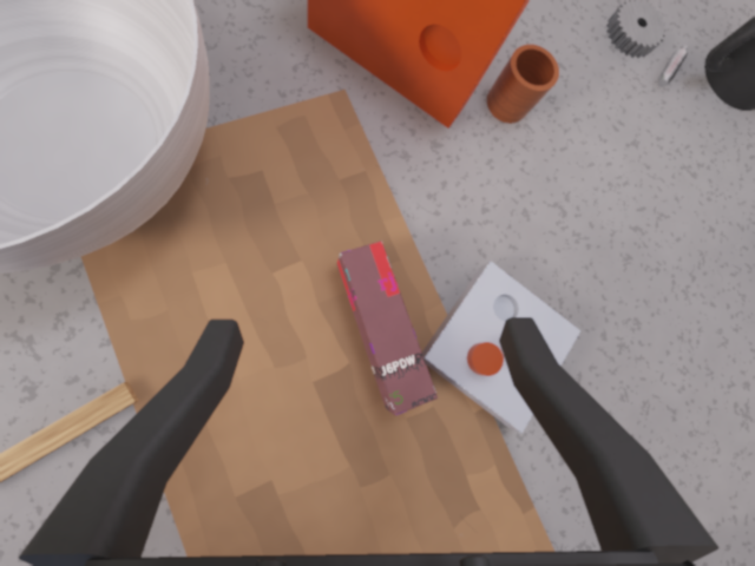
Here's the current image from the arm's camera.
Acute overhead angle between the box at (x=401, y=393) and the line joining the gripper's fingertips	71 deg
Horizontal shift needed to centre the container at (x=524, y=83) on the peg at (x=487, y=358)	0.21 m
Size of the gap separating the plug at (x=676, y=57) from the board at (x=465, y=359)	0.24 m
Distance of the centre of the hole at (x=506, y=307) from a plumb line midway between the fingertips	0.11 m
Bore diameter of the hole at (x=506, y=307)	0.02 m
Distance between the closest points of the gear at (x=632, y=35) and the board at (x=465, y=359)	0.25 m
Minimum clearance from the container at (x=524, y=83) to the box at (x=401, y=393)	0.15 m
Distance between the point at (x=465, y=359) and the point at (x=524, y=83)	0.20 m
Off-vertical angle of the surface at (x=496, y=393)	90 deg
